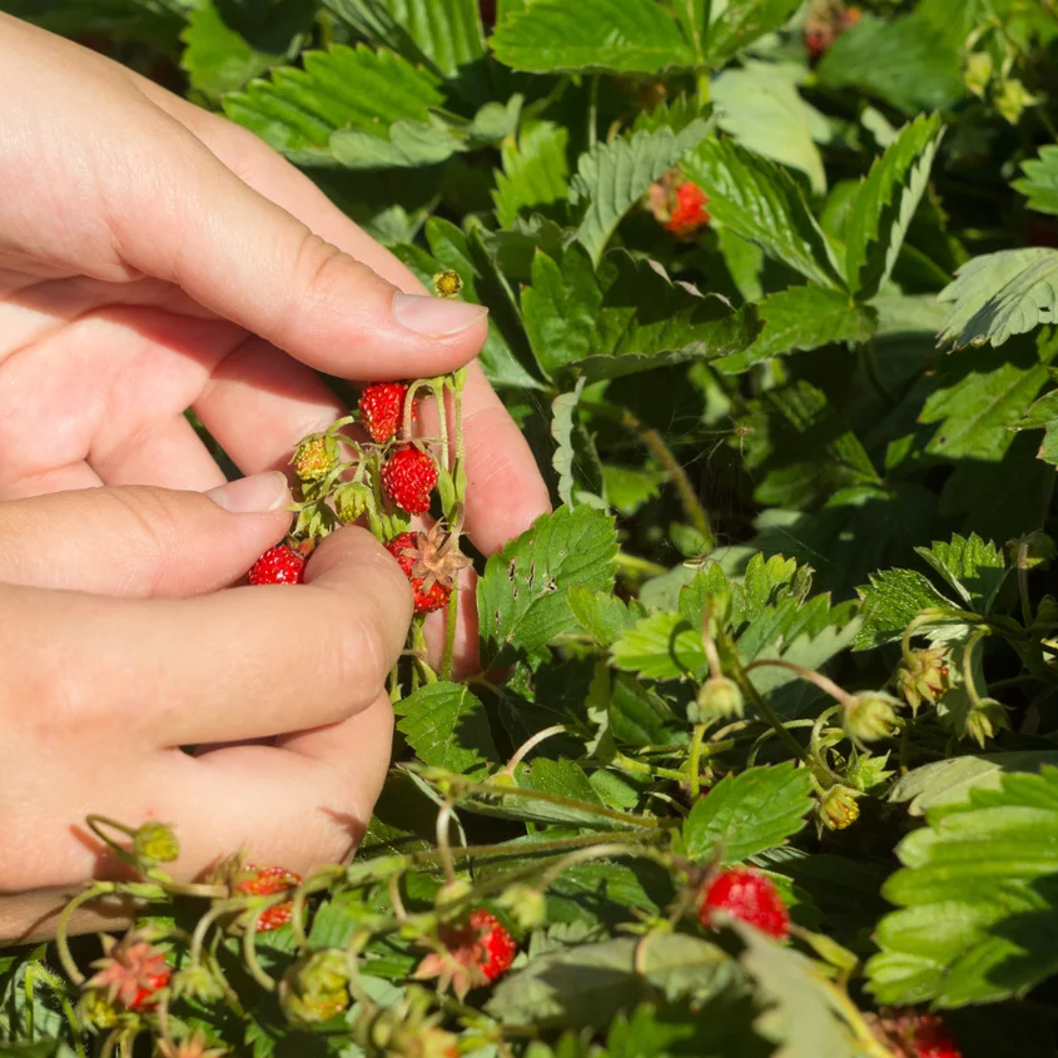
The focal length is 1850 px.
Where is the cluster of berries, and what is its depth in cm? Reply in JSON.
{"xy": [358, 497], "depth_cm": 32.1}
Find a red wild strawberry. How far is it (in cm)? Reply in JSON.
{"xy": [471, 954], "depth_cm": 25.4}
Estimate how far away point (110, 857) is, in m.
0.272
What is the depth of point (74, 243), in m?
0.344
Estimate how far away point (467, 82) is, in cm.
40.4
